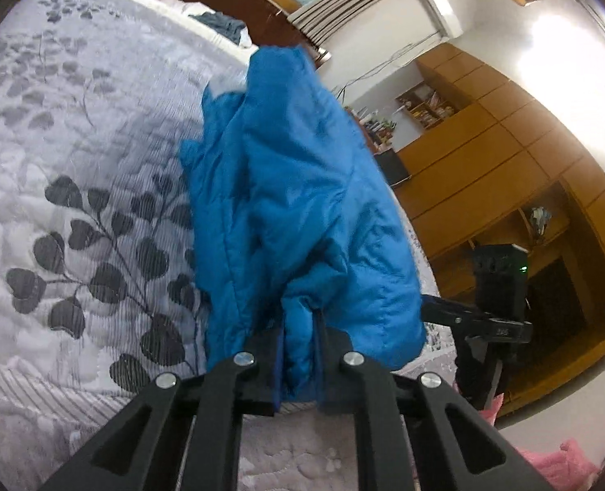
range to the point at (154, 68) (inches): 7.9
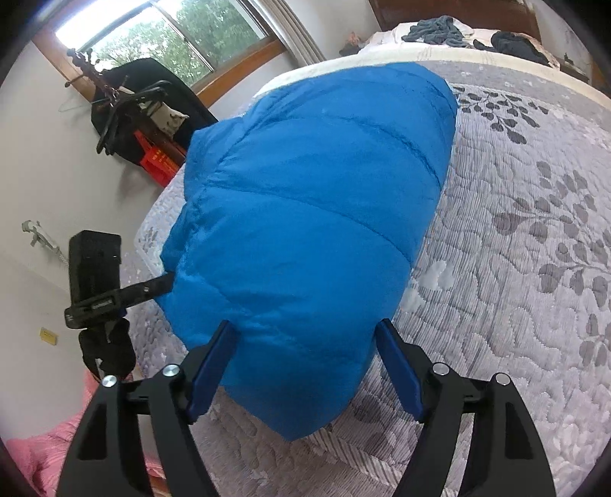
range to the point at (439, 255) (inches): 6.4
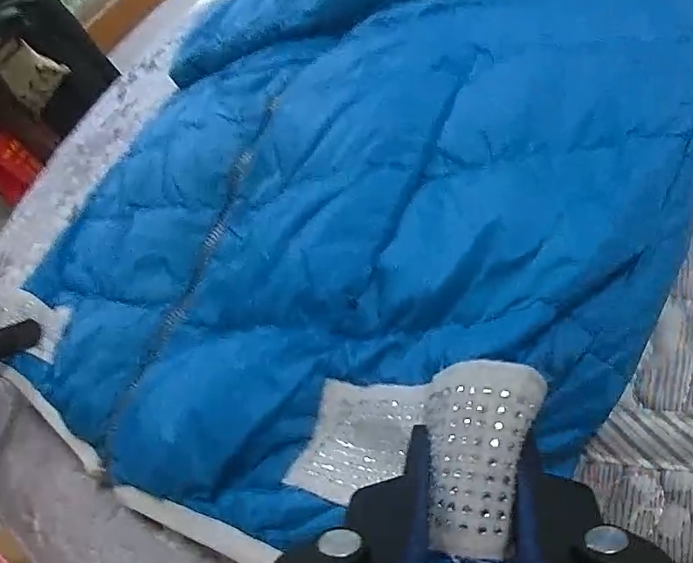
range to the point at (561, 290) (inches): 5.2
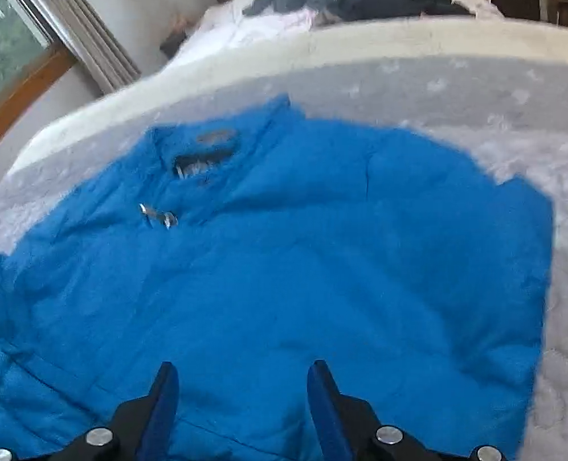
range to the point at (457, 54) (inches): 13.2
